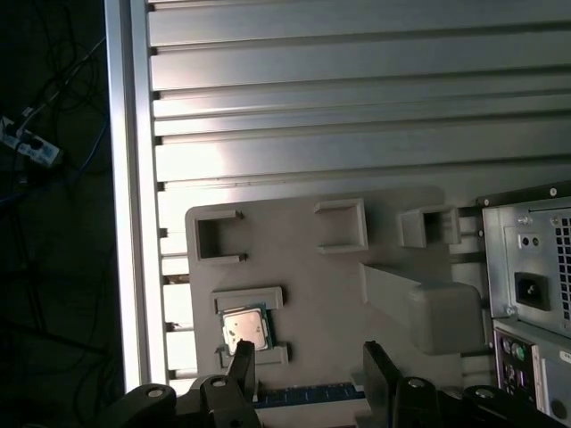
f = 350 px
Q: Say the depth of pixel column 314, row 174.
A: About 301 millimetres.
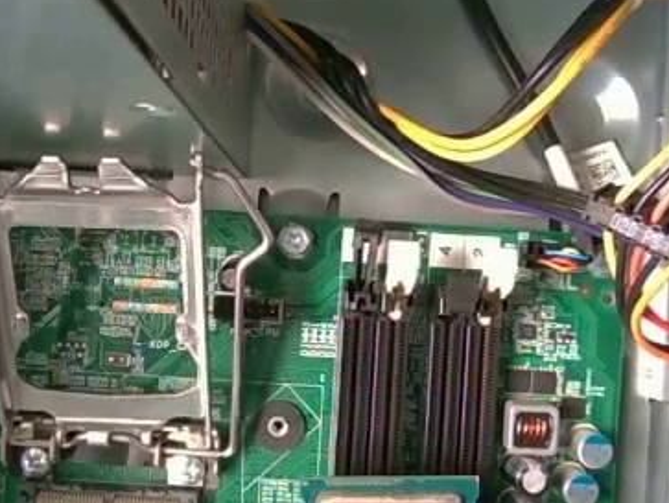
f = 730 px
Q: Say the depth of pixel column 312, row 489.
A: About 158 millimetres.
